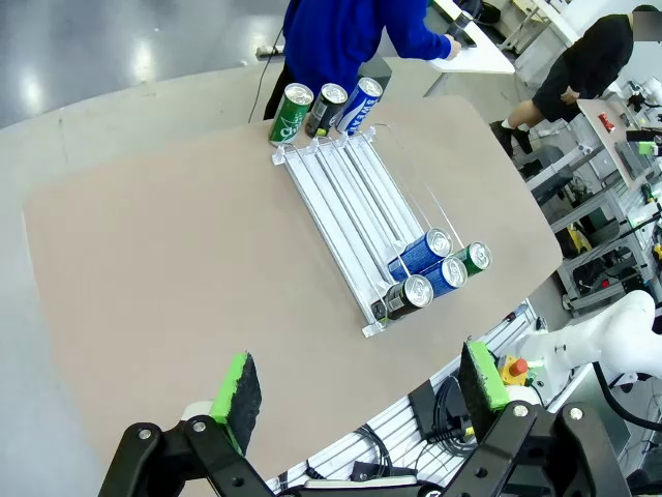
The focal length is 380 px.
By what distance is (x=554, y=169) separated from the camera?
5.945 ft

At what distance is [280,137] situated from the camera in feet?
2.264

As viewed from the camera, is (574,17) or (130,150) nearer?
(130,150)

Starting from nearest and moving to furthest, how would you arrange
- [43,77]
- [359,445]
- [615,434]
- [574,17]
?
1. [359,445]
2. [615,434]
3. [43,77]
4. [574,17]

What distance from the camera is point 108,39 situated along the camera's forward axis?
66.75 inches

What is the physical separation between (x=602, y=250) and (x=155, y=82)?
269.3 centimetres

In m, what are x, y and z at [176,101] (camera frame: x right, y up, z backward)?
(-0.791, 0.777, -1.708)

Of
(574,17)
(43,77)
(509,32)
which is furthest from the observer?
(509,32)

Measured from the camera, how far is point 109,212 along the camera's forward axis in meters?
0.546

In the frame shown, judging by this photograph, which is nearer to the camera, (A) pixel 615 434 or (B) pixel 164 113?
(A) pixel 615 434

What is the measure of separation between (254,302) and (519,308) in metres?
0.786

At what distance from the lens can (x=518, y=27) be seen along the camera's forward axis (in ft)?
9.282

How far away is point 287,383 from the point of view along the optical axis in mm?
560

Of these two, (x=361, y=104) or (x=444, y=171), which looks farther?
(x=444, y=171)

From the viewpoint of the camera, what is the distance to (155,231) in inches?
22.31

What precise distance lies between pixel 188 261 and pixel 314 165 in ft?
1.022

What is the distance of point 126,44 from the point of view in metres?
1.733

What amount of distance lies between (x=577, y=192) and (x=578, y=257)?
83.1cm

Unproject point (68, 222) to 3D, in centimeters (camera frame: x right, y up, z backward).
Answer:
(-43.3, 5.2, -51.4)

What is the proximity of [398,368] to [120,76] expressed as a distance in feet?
6.482

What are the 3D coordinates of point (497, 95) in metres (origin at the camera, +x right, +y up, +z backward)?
(1.510, 1.430, -2.968)

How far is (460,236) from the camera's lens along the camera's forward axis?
815mm

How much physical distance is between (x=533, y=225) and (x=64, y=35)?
8.577ft
